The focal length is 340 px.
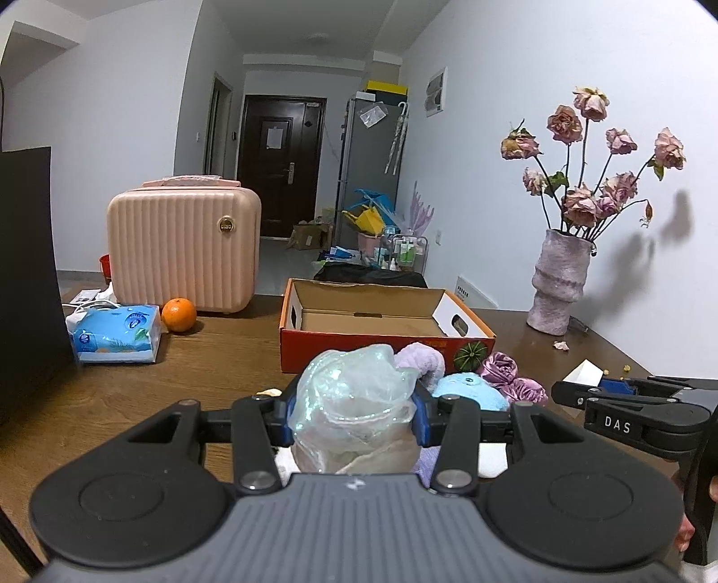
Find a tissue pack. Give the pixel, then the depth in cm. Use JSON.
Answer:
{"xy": [117, 334], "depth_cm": 39.5}

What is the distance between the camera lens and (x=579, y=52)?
69.8 cm

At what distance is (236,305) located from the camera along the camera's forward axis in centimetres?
59.6

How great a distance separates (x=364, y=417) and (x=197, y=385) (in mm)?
373

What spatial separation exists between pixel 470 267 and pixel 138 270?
56.84 inches

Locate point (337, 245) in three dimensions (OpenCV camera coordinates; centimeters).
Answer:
(-19.9, -54.1, 330.2)

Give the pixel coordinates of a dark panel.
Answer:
(27,287)

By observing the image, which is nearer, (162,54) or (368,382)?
(368,382)

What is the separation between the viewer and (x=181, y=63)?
1945mm

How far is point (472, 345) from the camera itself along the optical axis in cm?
48.4

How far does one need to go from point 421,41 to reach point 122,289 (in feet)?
10.31

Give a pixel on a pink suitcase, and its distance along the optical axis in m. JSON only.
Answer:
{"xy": [184, 251], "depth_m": 0.541}

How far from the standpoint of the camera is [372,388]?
117 millimetres

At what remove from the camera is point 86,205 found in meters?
2.19

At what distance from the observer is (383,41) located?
275.9 cm

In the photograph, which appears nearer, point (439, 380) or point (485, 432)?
point (485, 432)

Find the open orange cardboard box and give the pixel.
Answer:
[329,342]

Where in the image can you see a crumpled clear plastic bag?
(355, 399)

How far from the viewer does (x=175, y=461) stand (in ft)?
0.19

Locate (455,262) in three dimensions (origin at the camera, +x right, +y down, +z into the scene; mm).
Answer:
(537, -205, 1779)

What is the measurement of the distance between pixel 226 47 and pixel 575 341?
4046 mm

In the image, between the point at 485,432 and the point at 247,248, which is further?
the point at 247,248
